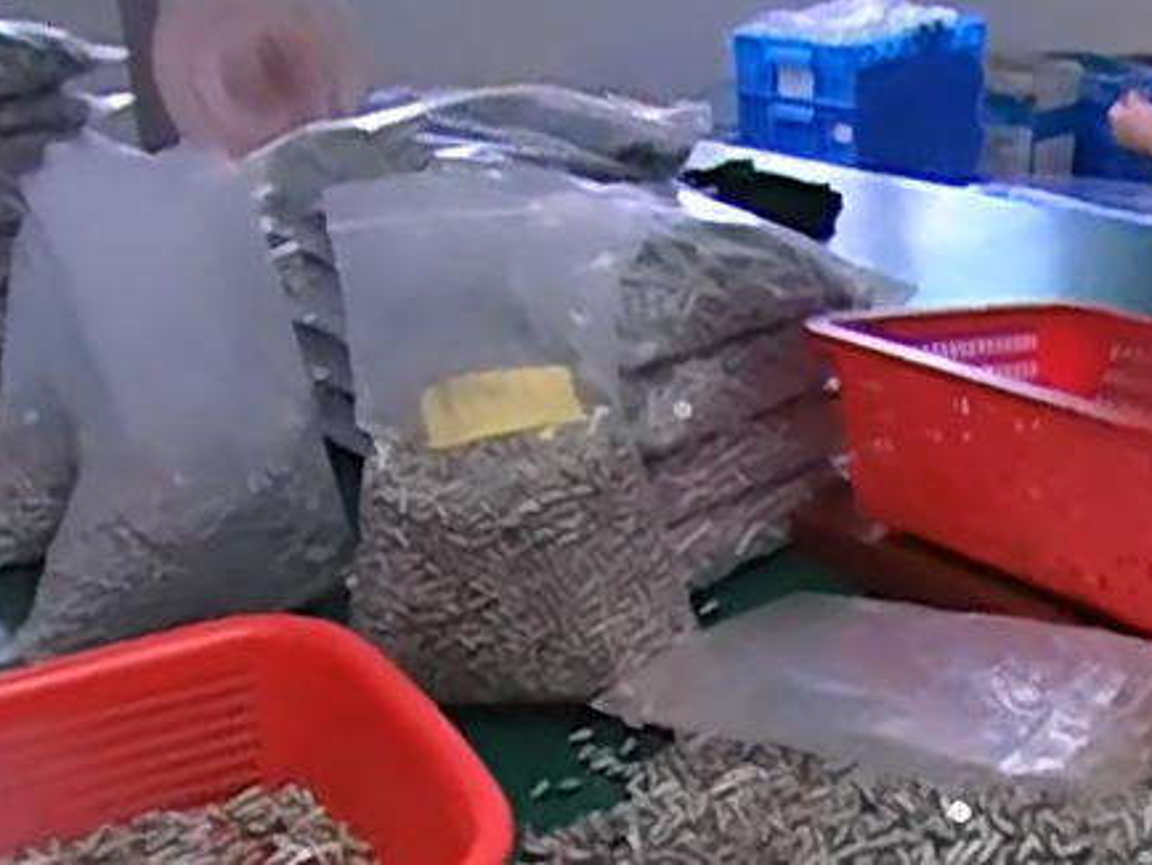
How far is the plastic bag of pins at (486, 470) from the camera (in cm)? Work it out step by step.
Edges: (467, 172), (503, 703)
True size ≈ 23.0 cm
Apparent size = √((503 - 467)² + (703 - 172)²) = 532 px
Focal length ≈ 1620 px
Distance = focal length · true size / apparent size = 1620 · 23.0 / 532 = 70.0 cm
